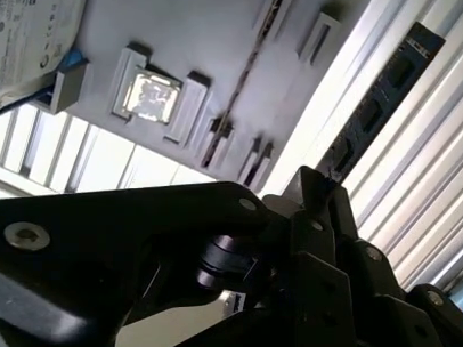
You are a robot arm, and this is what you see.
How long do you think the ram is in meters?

0.054 metres

